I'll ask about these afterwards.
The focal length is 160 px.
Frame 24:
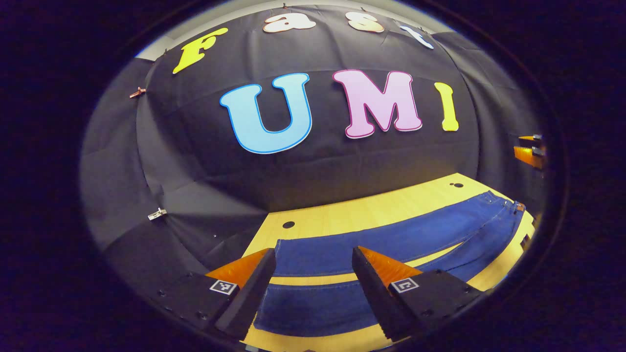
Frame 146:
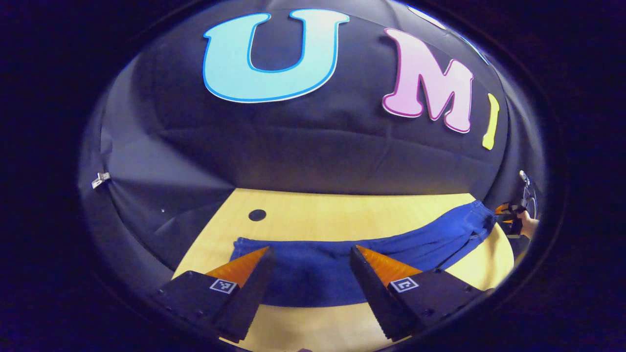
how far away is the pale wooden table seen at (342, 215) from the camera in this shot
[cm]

44.3

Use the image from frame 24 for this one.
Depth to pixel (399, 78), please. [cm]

38.5

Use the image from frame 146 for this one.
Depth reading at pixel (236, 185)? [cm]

50.1

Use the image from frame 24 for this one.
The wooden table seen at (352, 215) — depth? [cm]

57.9

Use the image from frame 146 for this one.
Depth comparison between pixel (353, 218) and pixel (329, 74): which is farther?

pixel (353, 218)

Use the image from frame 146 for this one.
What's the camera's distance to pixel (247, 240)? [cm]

34.2

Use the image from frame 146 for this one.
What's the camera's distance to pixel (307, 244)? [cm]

34.8

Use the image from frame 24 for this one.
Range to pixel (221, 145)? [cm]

49.0

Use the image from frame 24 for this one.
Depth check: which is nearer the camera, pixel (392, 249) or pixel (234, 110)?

pixel (392, 249)

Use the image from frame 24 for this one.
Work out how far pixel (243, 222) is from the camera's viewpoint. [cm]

66.0

